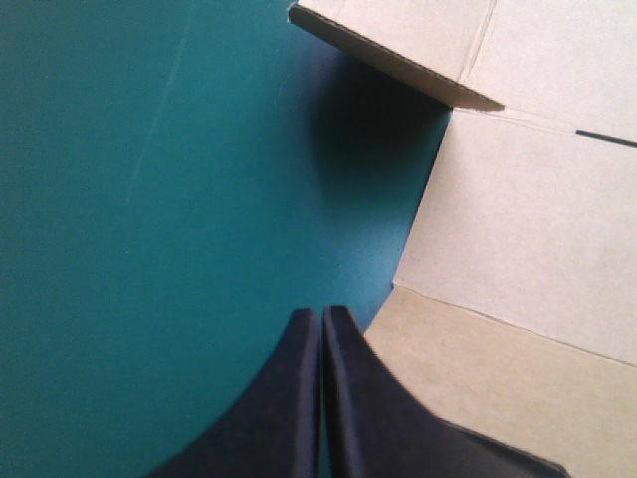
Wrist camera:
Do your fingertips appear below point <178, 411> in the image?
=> No.
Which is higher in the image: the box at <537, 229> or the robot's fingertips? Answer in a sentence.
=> In the image, the box at <537, 229> appears higher than the robot's fingertips.
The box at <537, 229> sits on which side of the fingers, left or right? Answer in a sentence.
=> Compared with the jaws, the box at <537, 229> is off to the right.
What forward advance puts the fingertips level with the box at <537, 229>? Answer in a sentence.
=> Along the gripper's pointing direction, the box at <537, 229> lies ahead of the fingertips by 100mm.
